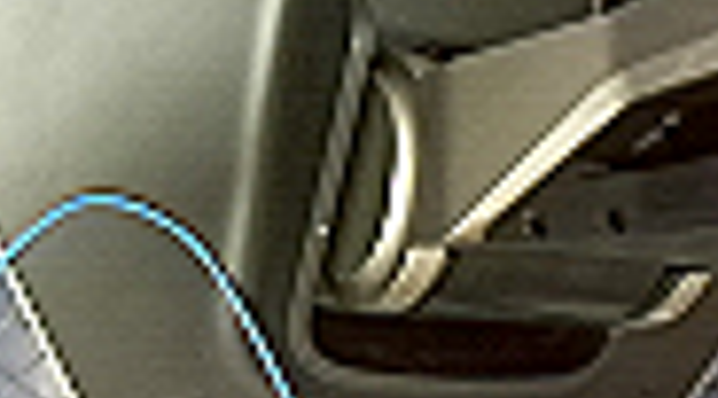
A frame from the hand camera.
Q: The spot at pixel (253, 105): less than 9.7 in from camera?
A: Nope.
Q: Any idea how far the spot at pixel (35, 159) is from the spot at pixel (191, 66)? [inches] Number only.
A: 3.4
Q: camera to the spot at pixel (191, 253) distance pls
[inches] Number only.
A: 13.7
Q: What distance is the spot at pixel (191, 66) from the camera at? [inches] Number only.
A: 13.1
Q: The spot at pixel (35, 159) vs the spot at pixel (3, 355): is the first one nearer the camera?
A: Yep.
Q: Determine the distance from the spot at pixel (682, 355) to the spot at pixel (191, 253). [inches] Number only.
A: 13.5
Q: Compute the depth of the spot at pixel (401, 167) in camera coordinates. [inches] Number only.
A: 11.8
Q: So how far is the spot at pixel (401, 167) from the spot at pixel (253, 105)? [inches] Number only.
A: 3.6
